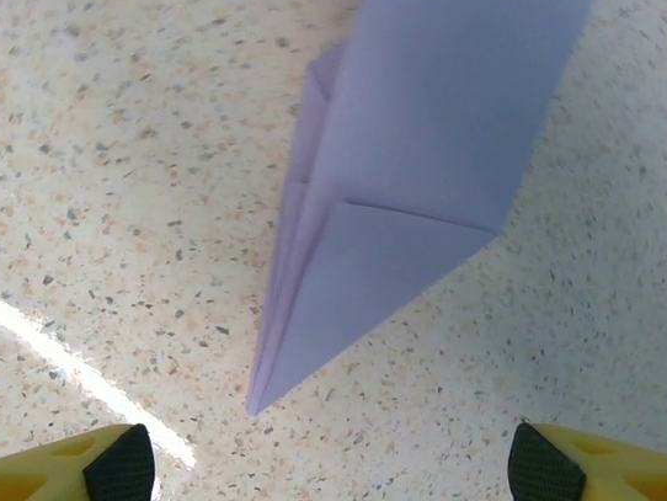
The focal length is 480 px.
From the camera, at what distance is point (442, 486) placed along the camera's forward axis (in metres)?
0.229

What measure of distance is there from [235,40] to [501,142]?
0.117 metres

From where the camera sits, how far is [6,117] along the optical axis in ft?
0.516

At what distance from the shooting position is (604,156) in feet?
0.750

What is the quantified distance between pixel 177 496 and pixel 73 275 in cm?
9.9

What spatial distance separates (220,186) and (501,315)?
13.9cm

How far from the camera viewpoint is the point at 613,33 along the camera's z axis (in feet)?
0.722

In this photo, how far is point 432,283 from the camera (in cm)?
21.1

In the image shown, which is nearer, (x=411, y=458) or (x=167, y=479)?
(x=167, y=479)

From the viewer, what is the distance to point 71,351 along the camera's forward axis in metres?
0.173

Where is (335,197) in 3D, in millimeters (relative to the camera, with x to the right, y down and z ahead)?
(1, -20, 188)

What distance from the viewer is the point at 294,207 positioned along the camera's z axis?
0.186 metres

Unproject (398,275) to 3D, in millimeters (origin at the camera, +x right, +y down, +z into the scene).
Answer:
(27, 11, 206)

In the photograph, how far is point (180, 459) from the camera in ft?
0.622

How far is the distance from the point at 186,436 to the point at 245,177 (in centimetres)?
10.6

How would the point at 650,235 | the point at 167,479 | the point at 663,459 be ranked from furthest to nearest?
the point at 650,235, the point at 167,479, the point at 663,459

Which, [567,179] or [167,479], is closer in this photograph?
[167,479]

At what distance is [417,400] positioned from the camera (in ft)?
0.715

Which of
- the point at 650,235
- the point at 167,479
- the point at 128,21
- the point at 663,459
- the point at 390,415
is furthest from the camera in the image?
the point at 650,235

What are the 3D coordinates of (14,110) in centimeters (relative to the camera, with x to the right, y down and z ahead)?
(-10.6, -4.6, 15.8)

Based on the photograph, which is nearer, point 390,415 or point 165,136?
point 165,136

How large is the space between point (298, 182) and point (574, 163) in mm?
131

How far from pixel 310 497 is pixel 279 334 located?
0.079 meters
